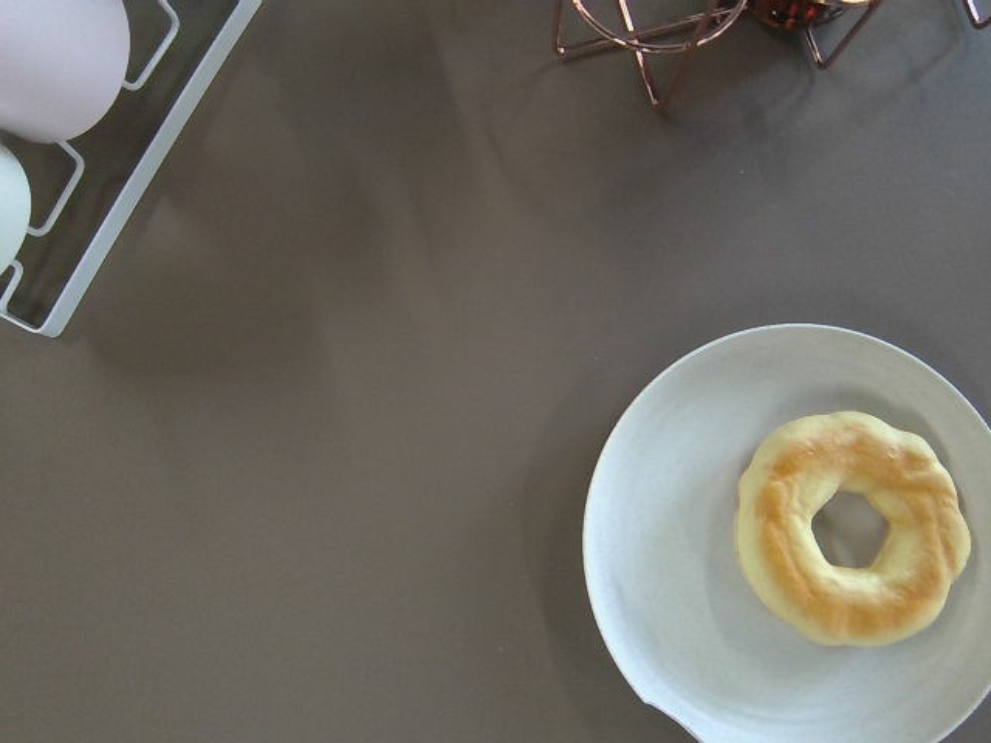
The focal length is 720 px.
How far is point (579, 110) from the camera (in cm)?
37.0
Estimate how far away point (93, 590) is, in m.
0.339
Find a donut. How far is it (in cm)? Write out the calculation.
Location: (883, 602)
Edge pixels: (853, 412), (853, 644)
Apparent size = 644 - 412 = 232 px
True size ≈ 10.1 cm
Depth = focal length × true size / apparent size = 720 × 10.1 / 232 = 31.3 cm
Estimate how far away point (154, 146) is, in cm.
36.0
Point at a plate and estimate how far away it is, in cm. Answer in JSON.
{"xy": [689, 635], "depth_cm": 33.7}
